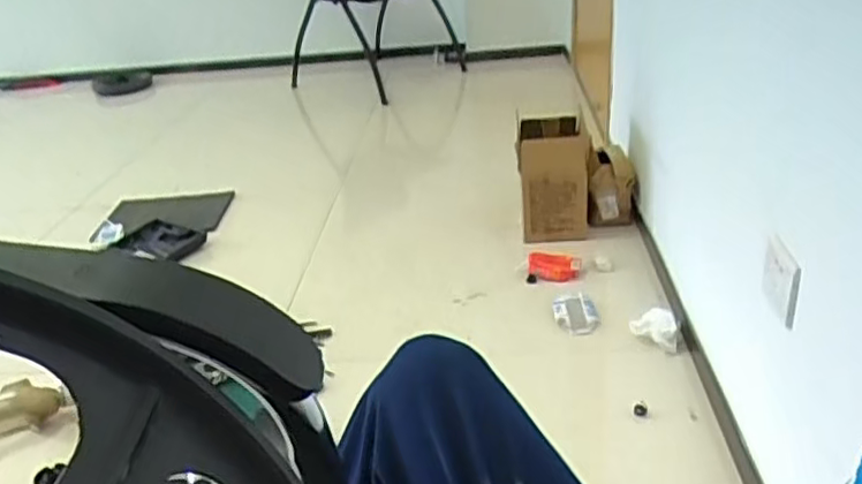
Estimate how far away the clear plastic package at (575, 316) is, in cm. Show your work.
Edges: (552, 313), (598, 313)
True size ≈ 9.0 cm
Size in the image = 598 − 552 = 46 px
Focal length ≈ 730 px
Distance = focal length × true size ÷ size in the image = 730 × 9.0 ÷ 46 = 142.8 cm
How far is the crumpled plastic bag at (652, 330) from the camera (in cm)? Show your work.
Edges: (629, 329), (678, 329)
True size ≈ 8.9 cm
Size in the image = 678 − 629 = 49 px
Distance = focal length × true size ÷ size in the image = 730 × 8.9 ÷ 49 = 132.6 cm
